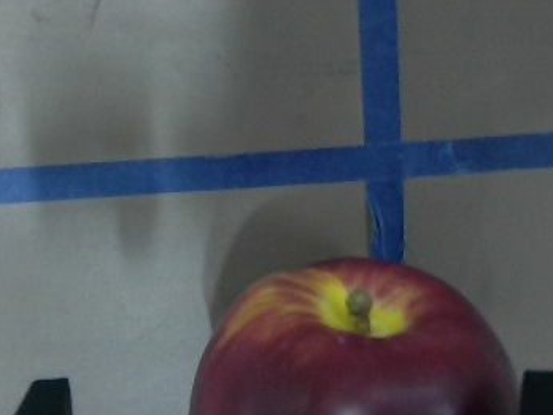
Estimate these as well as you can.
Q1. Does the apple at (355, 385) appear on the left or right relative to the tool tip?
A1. Right.

